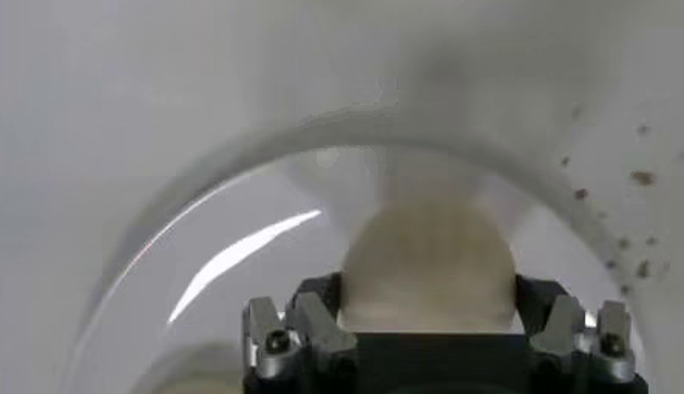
Input: Where along the depth axis is the surface at [321, 370], counting from the camera? [inches]
Output: 6.0 inches.
Input: Where along the depth axis is the surface at [670, 70], counting from the camera? [inches]
Output: 12.3 inches.
Input: Where along the depth axis is the surface at [392, 187], counting from the camera? [inches]
Output: 12.4 inches.
Input: Where along the depth axis is the surface at [349, 20], counting from the camera? [inches]
Output: 12.6 inches.
Input: Where along the depth axis is the surface at [39, 68], counting from the camera? [inches]
Output: 12.9 inches.
Input: Where along the depth axis is the surface at [572, 56], counting from the camera? [inches]
Output: 12.3 inches.
Input: Tell me the distance from the viewpoint to the surface at [226, 19]. [inches]
Output: 12.7 inches.
Input: Say how far the surface at [572, 56] is from the surface at [226, 19]. [inches]
Output: 8.9 inches.
